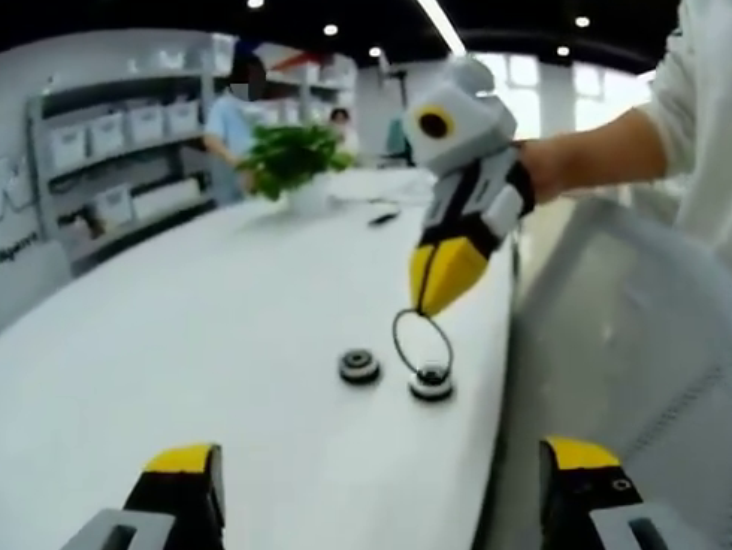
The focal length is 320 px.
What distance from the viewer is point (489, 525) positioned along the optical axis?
0.163m

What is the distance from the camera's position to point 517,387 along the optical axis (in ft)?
0.968

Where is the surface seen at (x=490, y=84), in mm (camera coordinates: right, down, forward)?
(89, -141, 190)

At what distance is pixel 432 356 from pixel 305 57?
458.6 cm

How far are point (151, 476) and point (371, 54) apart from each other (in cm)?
584.6

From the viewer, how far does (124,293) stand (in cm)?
57.1

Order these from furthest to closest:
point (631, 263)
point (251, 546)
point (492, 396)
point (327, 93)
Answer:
point (327, 93) > point (492, 396) > point (631, 263) > point (251, 546)

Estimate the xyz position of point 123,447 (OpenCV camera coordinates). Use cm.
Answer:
(-25.1, 16.9, 21.8)

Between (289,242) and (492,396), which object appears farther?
(289,242)

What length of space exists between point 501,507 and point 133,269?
94.0 cm

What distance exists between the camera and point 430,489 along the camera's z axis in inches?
7.57

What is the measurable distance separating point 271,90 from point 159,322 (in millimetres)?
3592

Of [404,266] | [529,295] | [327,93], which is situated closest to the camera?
[529,295]

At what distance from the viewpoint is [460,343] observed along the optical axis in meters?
0.353

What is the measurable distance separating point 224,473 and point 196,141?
3.171 metres

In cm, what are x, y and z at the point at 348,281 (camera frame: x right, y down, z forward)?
(-2.8, 1.1, 52.2)

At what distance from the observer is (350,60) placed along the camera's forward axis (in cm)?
426.9

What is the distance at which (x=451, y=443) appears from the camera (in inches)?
9.05

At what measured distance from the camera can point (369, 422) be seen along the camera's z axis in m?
0.259

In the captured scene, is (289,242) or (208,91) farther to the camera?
(208,91)

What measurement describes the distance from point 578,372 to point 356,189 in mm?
1244

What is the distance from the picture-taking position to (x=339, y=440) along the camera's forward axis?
24.3 centimetres
